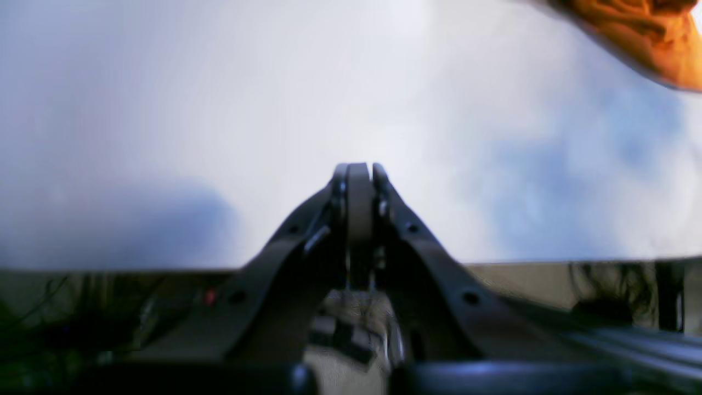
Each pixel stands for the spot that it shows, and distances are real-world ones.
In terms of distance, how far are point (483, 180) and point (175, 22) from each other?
0.812 ft

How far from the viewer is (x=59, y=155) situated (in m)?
0.192

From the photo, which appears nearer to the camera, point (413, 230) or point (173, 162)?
point (413, 230)

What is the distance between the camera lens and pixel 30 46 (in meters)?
0.201

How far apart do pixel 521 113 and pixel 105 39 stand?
11.95 inches

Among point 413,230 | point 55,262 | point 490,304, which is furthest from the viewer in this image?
point 55,262

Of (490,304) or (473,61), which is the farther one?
(473,61)

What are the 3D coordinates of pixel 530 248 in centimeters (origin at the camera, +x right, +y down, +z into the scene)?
(12.0, 3.3, 20.6)

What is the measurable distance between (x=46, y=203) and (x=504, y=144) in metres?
0.309

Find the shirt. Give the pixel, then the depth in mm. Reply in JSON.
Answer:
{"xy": [641, 27], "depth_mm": 244}

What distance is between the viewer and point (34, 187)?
0.189m

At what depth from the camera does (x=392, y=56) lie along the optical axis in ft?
0.726

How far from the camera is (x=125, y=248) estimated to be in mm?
187

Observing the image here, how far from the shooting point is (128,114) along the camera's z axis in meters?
0.199

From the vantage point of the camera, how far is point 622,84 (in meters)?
0.234

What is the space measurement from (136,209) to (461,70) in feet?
0.805

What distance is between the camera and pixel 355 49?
0.220 metres

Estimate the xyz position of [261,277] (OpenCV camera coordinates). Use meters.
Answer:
(-0.022, 0.018, 0.068)
